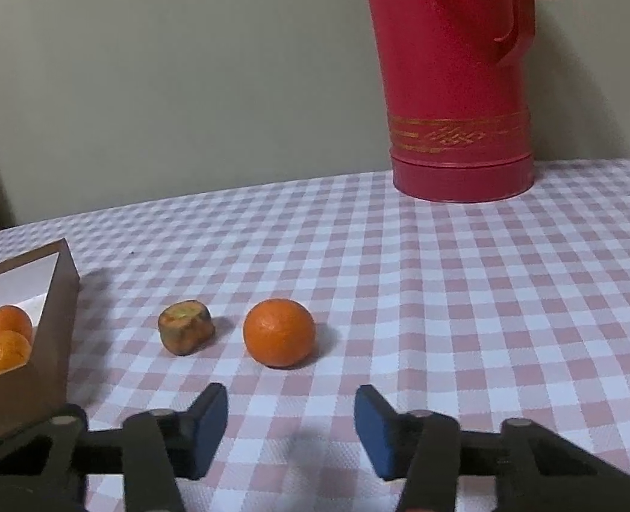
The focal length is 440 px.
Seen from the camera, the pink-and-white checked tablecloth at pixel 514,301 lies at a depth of 0.253 m.
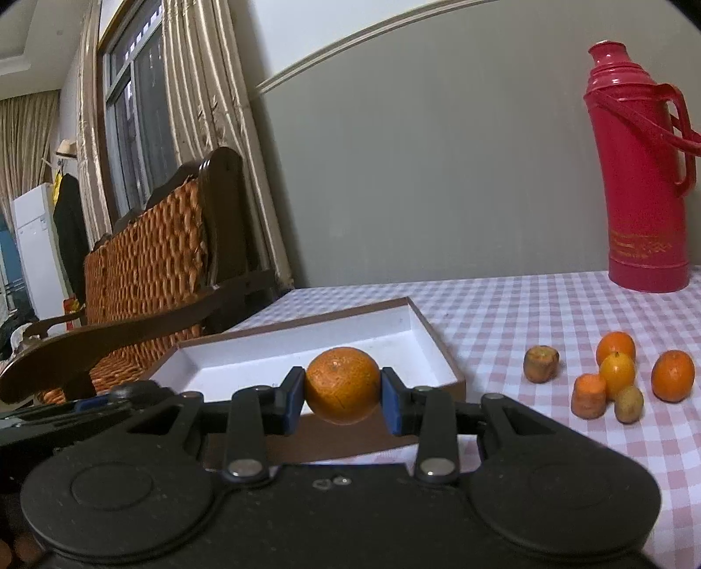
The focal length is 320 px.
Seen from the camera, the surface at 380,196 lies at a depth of 0.649 m.
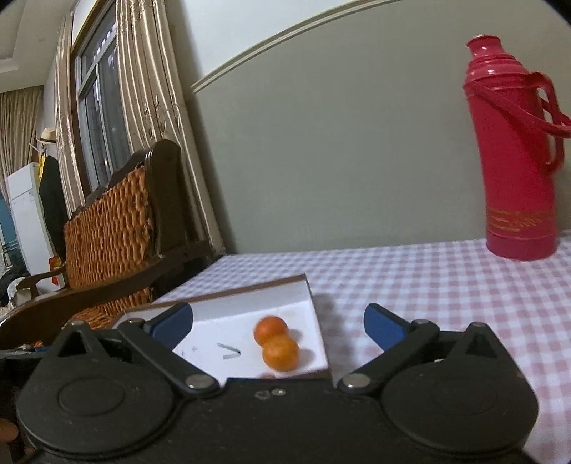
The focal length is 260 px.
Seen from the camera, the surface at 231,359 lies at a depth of 0.295 m.
